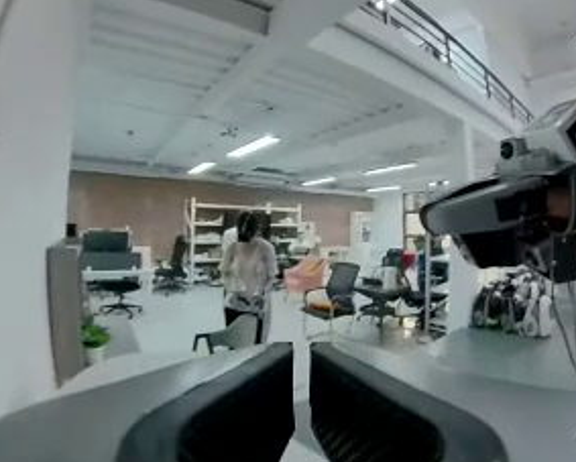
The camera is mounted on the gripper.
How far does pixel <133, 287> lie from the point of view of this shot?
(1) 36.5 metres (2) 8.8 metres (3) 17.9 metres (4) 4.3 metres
4
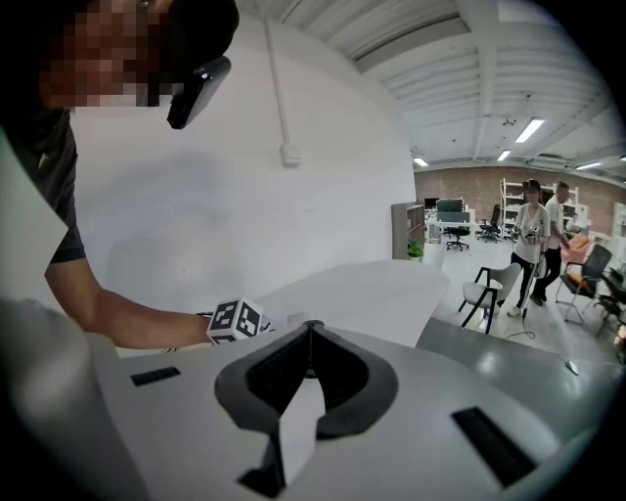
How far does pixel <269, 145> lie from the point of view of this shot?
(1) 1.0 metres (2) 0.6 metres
2
